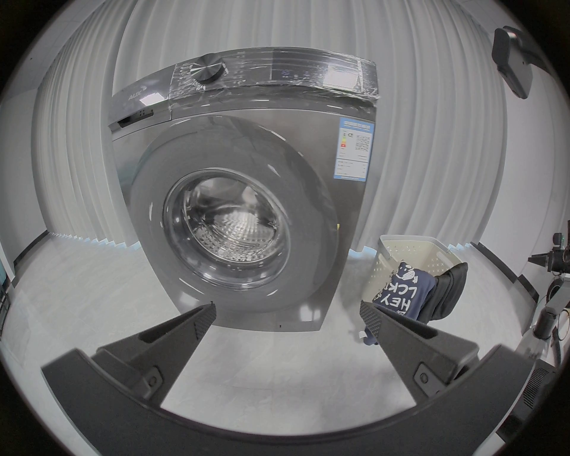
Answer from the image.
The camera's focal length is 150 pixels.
pixel 253,106 observed depth: 21.1cm.
camera-to-pixel 269,357 distance: 47.0cm.
farther from viewpoint pixel 203,245 vs pixel 323,191: Pixel 203,245.
viewer distance to pixel 276,325: 52.0cm.
depth to pixel 262,275: 38.8cm.
